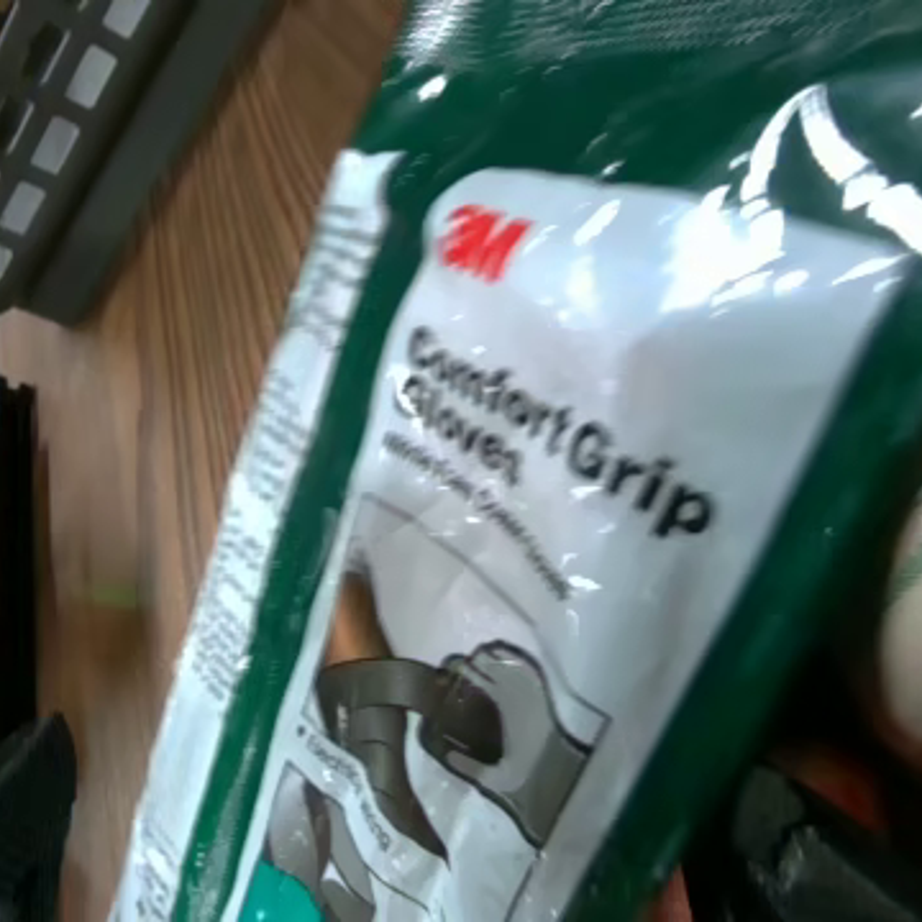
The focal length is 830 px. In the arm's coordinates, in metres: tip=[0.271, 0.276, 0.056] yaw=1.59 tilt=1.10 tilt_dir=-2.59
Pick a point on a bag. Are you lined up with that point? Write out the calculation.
Bag: at (685, 203)
Spot straight below the gripper: (448, 771)
Offset right in the image ≈ 0.047 m
Offset up in the image ≈ 0.053 m
Image right, in the arm's axes = (cos(yaw), sin(yaw)) = (cos(1.59), sin(1.59)) = (-0.019, 1.000)
Image up, in the arm's axes = (-sin(yaw), cos(yaw)) = (-1.000, -0.019)
Move = offset right · image right + offset up · image up = 0.047 · (-0.019, 1.000) + 0.053 · (-1.000, -0.019) = (-0.054, 0.046) m
Goal = tip + move = (0.271, 0.276) + (-0.054, 0.046) = (0.217, 0.322) m
Length of the move = √((-0.054)² + 0.046²) = 0.071 m
Lined up (within 0.02 m)? 0.071 ≥ 0.02, so no
